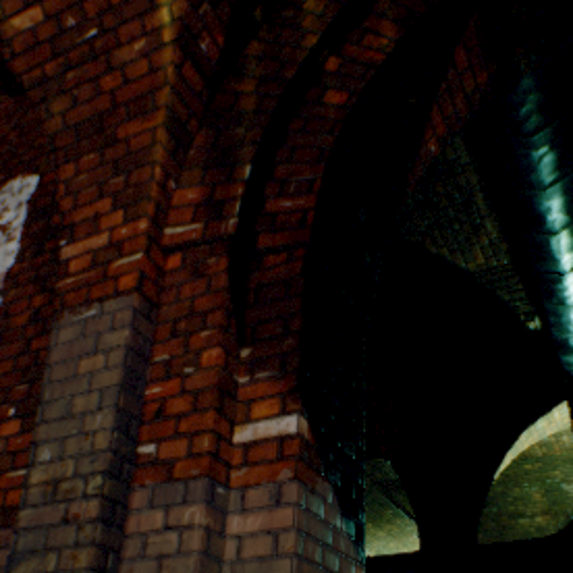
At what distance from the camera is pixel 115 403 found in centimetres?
269

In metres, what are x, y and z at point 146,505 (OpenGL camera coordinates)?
(-0.52, -0.83, -2.44)

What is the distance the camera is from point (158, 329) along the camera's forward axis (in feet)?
9.69

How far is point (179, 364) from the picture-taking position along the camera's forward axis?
2.77 metres

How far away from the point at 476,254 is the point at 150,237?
12.9 feet

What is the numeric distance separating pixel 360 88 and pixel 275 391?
1.58m

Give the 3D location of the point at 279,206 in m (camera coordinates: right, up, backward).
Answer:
(-0.02, 0.33, -3.20)

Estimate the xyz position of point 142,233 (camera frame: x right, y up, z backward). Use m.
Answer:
(-0.62, 0.20, -3.16)

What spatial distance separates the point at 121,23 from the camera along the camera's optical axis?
3.64m

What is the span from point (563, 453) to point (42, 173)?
8596 mm

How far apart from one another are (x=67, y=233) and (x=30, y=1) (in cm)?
125

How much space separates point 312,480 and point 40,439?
116cm

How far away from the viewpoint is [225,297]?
2861 millimetres

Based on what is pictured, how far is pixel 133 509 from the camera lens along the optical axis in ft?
8.07

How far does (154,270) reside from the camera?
10.3ft

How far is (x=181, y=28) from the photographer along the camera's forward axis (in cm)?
349

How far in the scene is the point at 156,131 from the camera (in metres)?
3.40

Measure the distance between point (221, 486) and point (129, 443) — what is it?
47cm
